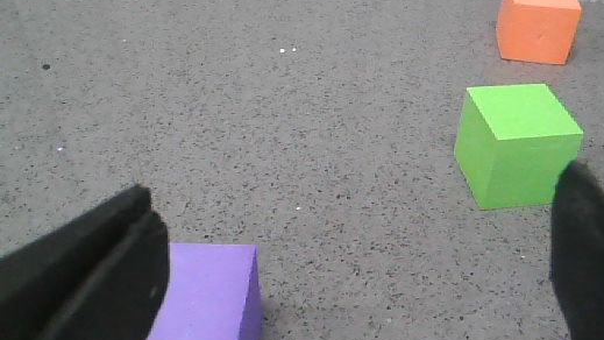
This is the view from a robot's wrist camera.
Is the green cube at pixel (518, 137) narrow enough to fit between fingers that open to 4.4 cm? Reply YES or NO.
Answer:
NO
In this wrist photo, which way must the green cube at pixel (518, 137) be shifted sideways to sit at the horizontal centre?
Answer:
left
